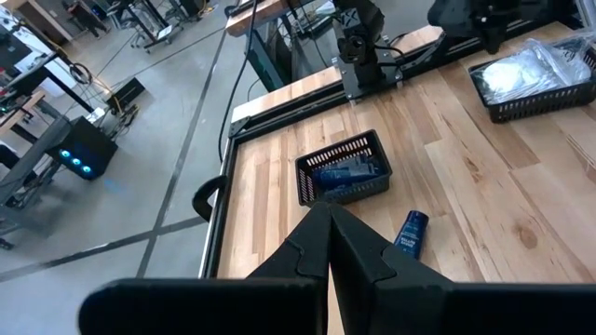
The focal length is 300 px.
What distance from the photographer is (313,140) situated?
67.6 centimetres

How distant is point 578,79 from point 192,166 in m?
2.547

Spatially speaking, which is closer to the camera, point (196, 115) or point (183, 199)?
point (183, 199)

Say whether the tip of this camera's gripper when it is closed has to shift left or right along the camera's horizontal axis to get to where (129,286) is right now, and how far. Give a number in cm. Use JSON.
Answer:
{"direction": "left", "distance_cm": 3.0}

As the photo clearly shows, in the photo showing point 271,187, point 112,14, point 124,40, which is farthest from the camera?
point 124,40

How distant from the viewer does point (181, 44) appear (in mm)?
5267

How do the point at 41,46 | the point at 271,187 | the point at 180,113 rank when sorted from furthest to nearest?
1. the point at 41,46
2. the point at 180,113
3. the point at 271,187

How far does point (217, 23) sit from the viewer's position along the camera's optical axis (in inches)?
205.34

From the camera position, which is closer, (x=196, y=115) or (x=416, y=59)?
(x=416, y=59)

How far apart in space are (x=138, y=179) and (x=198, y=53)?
256.5 centimetres

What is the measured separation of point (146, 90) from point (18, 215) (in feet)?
7.954

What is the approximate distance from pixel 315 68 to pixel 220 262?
2121mm

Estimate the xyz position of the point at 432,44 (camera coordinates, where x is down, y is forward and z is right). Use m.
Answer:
(-0.286, 0.679, 0.300)

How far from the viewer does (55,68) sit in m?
3.916

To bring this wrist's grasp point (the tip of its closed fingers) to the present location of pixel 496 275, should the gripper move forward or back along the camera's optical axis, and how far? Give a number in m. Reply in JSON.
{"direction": "forward", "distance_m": 0.250}

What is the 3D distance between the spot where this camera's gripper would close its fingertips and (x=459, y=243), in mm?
364

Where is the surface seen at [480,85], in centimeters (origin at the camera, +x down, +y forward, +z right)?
(-13.8, 48.5, 29.2)

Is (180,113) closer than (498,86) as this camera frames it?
No

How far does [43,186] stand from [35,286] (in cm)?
122.8

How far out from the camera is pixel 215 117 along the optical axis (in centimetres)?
300.8

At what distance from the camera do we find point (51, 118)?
346.1 cm

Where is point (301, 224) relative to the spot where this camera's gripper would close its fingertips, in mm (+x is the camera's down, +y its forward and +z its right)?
(-4, -24, -10)

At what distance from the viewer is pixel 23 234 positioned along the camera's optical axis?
3134mm

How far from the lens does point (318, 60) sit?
2517mm

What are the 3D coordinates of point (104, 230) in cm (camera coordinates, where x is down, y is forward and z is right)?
(50.8, 252.3, -164.8)

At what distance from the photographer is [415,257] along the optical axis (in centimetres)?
40.2

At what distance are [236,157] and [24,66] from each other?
13.466 feet
